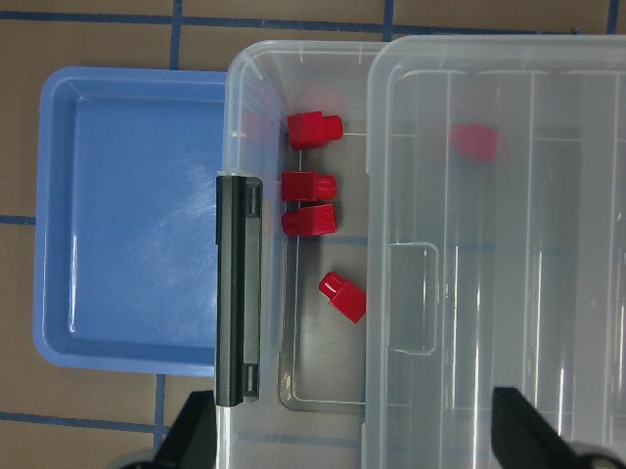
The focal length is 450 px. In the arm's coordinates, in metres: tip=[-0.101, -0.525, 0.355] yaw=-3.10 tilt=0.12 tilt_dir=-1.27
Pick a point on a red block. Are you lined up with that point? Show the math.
Red block: pixel (346, 297)
Where the gripper would land: (339, 291)
Gap right in the picture ≈ 0.007 m
Gap up in the picture ≈ -0.007 m
Picture right, in the arm's axes = (cos(yaw), sin(yaw)) = (cos(-3.10), sin(-3.10)) = (-0.999, -0.042)
Picture up, in the arm's axes = (-sin(yaw), cos(yaw)) = (0.042, -0.999)
Move = gap right · picture right + gap up · picture up = 0.007 · (-0.999, -0.042) + (-0.007) · (0.042, -0.999) = (-0.007, 0.007) m
Goal = tip + move = (-0.101, -0.525) + (-0.007, 0.007) = (-0.108, -0.518) m
Length of the move = √((-0.007)² + 0.007²) = 0.010 m
Lined up (within 0.02 m)? 0.010 < 0.02, so yes
